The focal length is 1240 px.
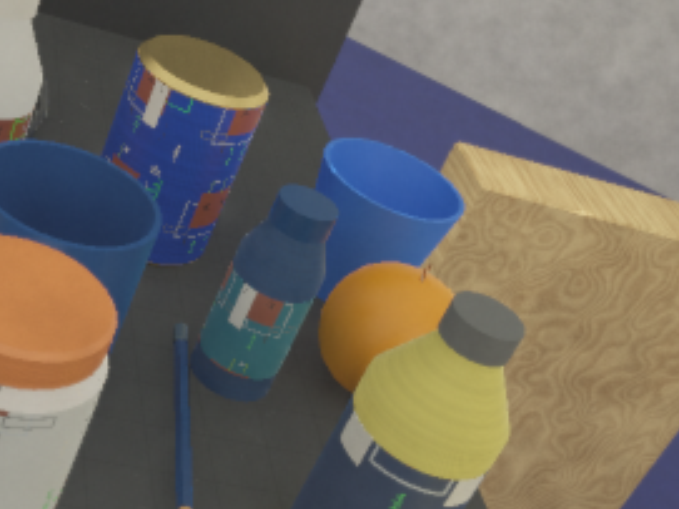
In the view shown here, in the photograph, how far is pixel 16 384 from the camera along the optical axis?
14.02 inches

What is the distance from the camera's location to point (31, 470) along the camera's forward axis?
14.83 inches

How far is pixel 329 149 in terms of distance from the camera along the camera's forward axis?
723 millimetres

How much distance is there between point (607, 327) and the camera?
1.821 meters

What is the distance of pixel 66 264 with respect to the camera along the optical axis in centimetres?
39.7

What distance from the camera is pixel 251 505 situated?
1.826ft

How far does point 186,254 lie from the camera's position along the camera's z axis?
69.0 centimetres

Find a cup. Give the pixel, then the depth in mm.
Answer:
(377, 224), 693 mm

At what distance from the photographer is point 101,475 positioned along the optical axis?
1.741ft

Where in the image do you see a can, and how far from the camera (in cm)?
[186,136], 64.2 cm
